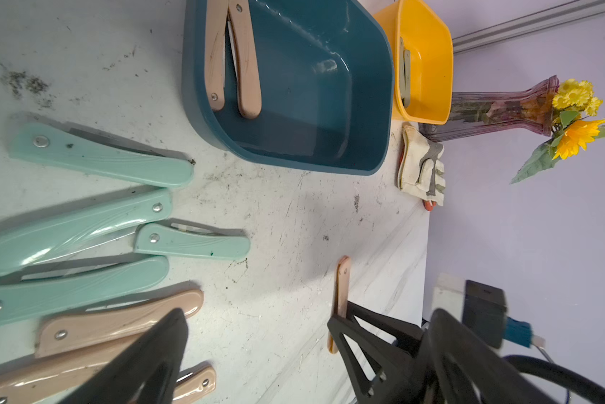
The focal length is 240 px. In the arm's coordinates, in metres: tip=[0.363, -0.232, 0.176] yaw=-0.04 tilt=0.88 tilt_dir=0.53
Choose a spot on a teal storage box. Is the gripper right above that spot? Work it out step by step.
Teal storage box: pixel (320, 126)
Going straight down, the gripper lands at: (182, 247)
Offset right in the picture: about 0.169 m
Offset up in the picture: about 0.112 m
Picture right, in the arm's axes = (cos(yaw), sin(yaw)) = (cos(-0.04), sin(-0.04)) = (0.999, -0.040)
Picture up, in the arm's axes = (-sin(yaw), cos(yaw)) = (0.040, 0.999)
Move = offset right * picture right + offset up * picture up = 0.169 * (0.999, -0.040) + 0.112 * (0.040, 0.999) = (0.173, 0.105) m
Target = tip + move = (0.363, -0.232) + (0.173, 0.105) = (0.536, -0.127) m
Distance to move = sqrt(0.173^2 + 0.105^2) = 0.202 m
Lined up (within 0.02 m)? 0.202 >= 0.02, so no
